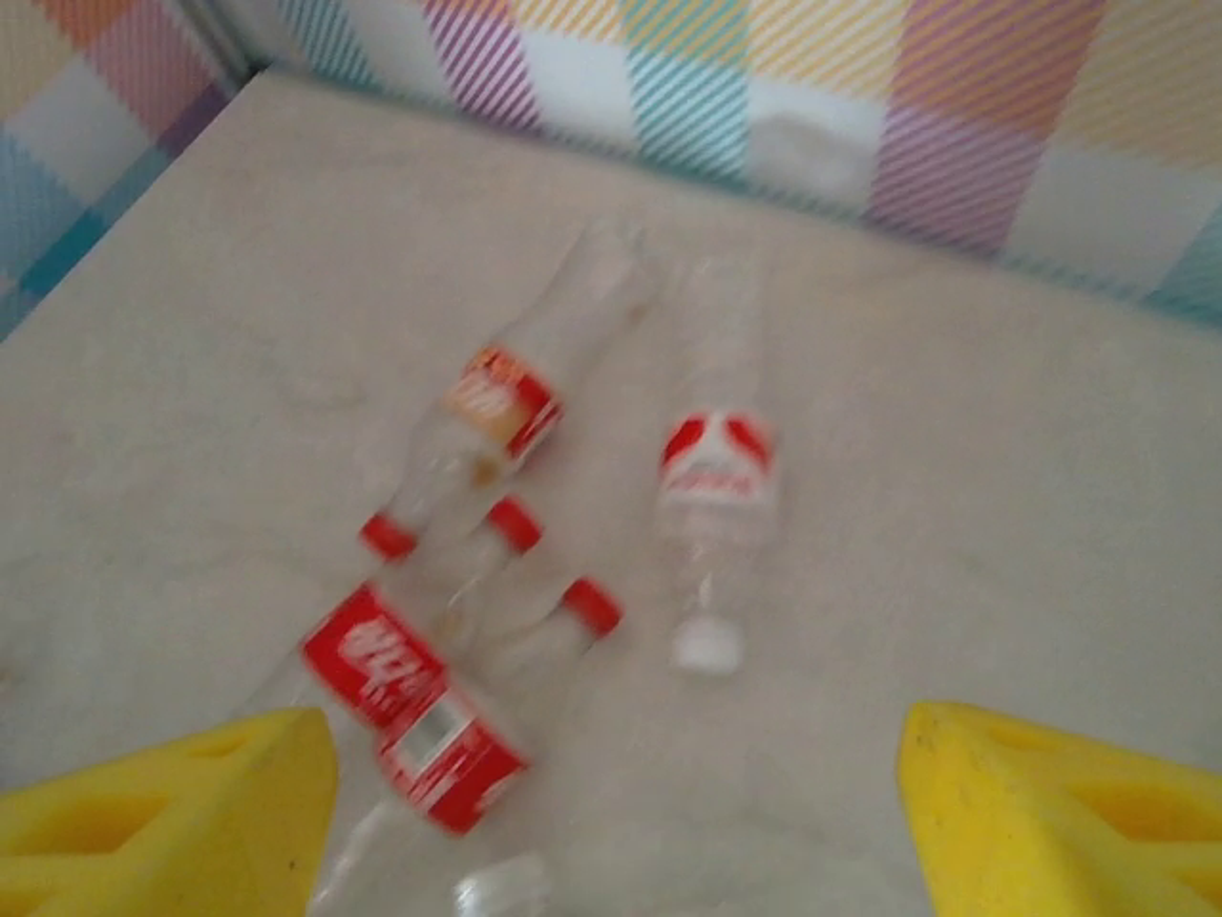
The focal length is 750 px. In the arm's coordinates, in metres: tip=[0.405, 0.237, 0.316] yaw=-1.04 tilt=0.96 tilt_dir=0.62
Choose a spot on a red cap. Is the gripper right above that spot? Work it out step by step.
Red cap: pixel (587, 600)
Spot straight below the gripper: (697, 836)
Offset right in the image ~ -0.045 m
Offset up in the image ~ 0.104 m
Image right, in the arm's axes = (cos(yaw), sin(yaw)) = (cos(-1.04), sin(-1.04)) = (0.506, -0.862)
Image up, in the arm's axes = (-sin(yaw), cos(yaw)) = (0.862, 0.506)
Move = offset right * image right + offset up * image up = -0.045 * (0.506, -0.862) + 0.104 * (0.862, 0.506) = (0.067, 0.091) m
Target = tip + move = (0.405, 0.237) + (0.067, 0.091) = (0.472, 0.328) m
Distance to move = sqrt(0.067**2 + 0.091**2) = 0.113 m
Lined up (within 0.02 m)? 0.113 >= 0.02, so no
